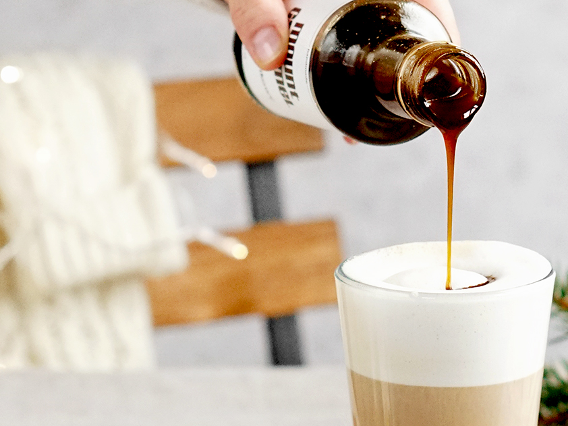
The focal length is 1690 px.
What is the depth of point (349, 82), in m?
0.628
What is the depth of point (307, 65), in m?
0.620
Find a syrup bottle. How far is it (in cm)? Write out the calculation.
Pixel: (367, 68)
Endpoints: (235, 41), (484, 91)
Span in pixels = √((484 - 235)² + (91 - 41)²) = 254 px
True span ≈ 9.3 cm
Depth = focal length × true span / span in pixels = 1690 × 9.3 / 254 = 61.9 cm
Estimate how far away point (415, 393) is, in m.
0.545
